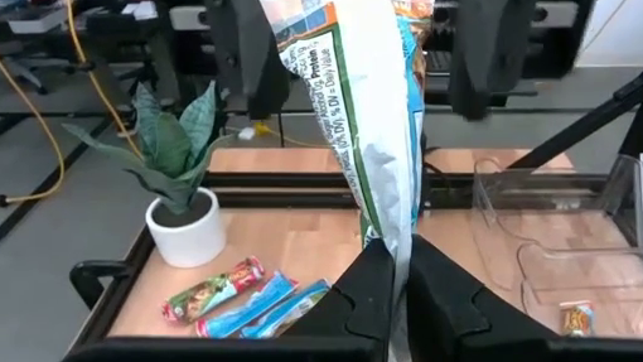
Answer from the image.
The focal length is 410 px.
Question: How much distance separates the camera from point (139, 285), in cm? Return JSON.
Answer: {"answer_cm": 57.7}

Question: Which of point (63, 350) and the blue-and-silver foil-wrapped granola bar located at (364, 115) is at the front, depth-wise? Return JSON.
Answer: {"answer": "blue-and-silver foil-wrapped granola bar located at (364, 115)"}

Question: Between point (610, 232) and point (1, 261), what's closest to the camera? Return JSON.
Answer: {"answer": "point (610, 232)"}

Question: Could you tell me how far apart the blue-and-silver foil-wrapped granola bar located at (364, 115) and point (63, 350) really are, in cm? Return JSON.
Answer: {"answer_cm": 178.2}

